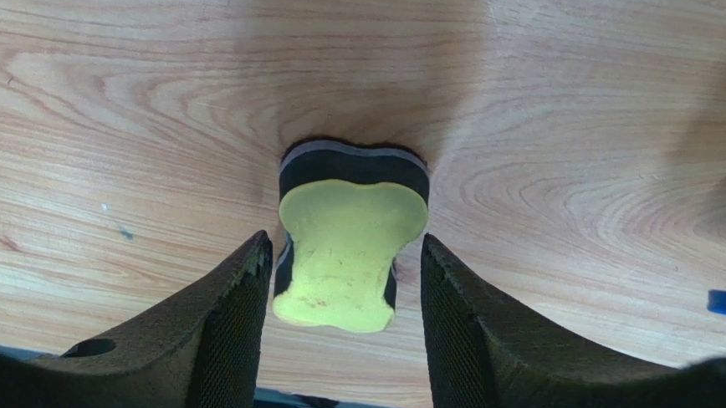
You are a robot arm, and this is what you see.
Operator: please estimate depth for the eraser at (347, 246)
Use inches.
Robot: 5.8 inches.
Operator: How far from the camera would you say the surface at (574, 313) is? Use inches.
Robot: 8.0 inches.
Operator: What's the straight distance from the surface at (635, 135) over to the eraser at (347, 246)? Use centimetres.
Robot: 7.8 centimetres.
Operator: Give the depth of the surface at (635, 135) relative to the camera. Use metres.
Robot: 0.136 metres.
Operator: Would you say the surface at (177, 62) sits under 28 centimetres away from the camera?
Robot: Yep.
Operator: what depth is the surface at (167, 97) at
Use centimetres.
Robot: 13.2 centimetres.
